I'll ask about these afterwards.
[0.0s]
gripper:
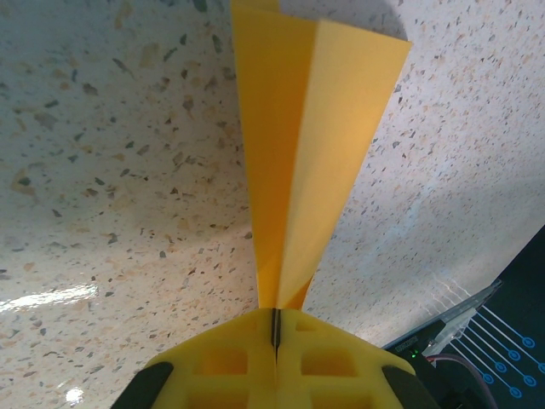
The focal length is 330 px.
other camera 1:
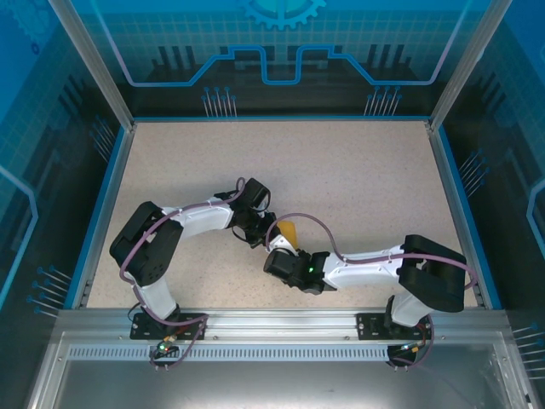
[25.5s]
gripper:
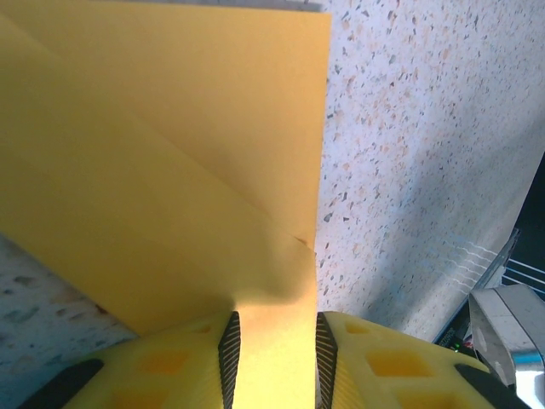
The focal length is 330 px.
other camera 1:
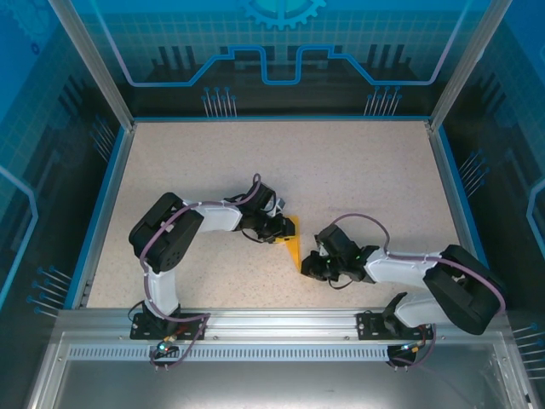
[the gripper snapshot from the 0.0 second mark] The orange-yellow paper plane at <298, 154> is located 2 inches from the end effector's fingertips.
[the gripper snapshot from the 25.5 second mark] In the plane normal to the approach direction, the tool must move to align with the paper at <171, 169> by 1 inch left and 2 inches up.
